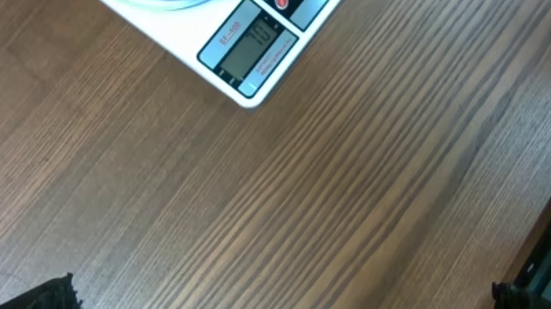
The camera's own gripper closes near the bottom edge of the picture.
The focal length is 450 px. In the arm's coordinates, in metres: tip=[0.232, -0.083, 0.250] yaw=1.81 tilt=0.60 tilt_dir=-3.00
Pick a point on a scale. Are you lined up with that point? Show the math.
Scale: pixel (241, 29)
Spot straight below the gripper: (273, 237)
Offset right in the picture: about -0.029 m
Offset up in the picture: about 0.165 m
Picture right, in the arm's axes = (cos(yaw), sin(yaw)) = (cos(1.81), sin(1.81)) = (-0.237, 0.972)
Picture up, in the arm's axes = (-sin(yaw), cos(yaw)) = (-0.972, -0.237)
Move = offset right * picture right + offset up * picture up = -0.029 * (-0.237, 0.972) + 0.165 * (-0.972, -0.237) = (-0.154, -0.067) m
Target = tip + move = (0.232, -0.083) + (-0.154, -0.067) = (0.078, -0.150) m
Distance to move = sqrt((-0.154)^2 + (-0.067)^2) = 0.168 m
Lined up (within 0.02 m)? 0.168 >= 0.02, so no
